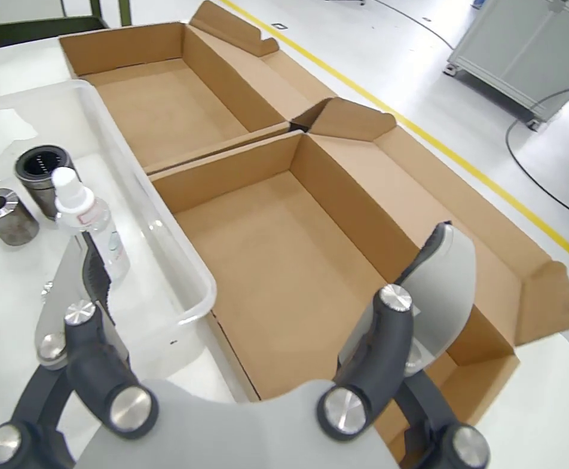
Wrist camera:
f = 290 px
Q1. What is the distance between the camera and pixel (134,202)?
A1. 0.31 m, roughly.

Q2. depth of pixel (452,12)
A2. Around 4.30 m.

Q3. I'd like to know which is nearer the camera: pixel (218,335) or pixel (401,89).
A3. It's pixel (218,335).

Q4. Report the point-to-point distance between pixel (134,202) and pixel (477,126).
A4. Straight line: 2.48 m.

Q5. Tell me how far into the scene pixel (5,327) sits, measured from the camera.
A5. Roughly 0.23 m from the viewpoint.

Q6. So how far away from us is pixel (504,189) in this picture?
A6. About 1.72 m.

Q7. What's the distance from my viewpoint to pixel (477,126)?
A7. 2.09 m, roughly.

